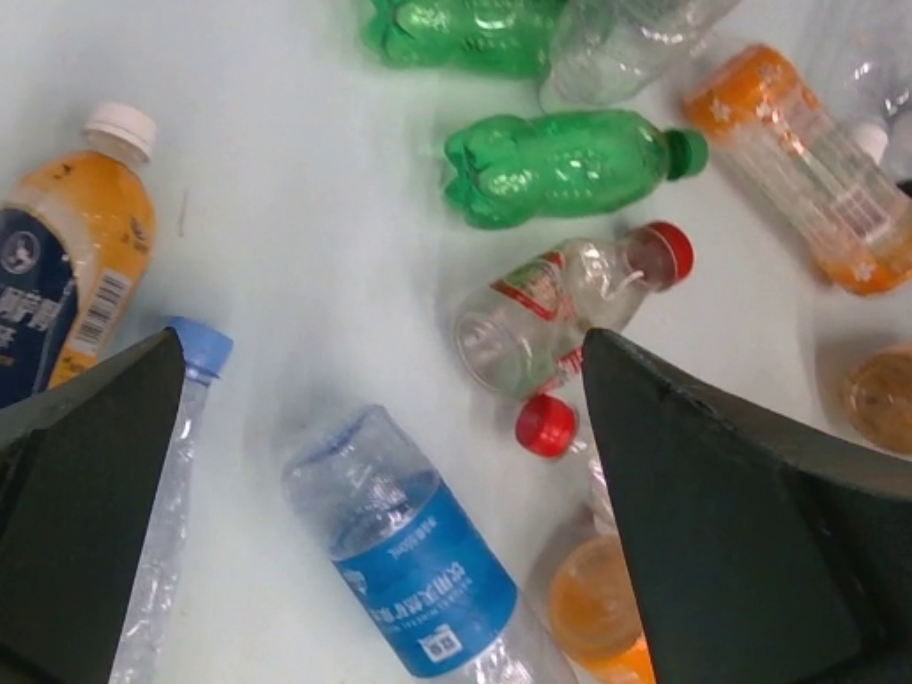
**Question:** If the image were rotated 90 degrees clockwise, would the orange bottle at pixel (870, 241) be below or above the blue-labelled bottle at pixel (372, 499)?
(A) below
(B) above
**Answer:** A

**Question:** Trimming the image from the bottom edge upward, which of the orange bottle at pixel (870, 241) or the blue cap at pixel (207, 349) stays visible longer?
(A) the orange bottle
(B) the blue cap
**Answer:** A

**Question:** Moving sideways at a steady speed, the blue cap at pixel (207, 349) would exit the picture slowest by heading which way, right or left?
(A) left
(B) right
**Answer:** B

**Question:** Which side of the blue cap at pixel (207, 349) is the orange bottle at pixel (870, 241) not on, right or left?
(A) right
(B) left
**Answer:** B

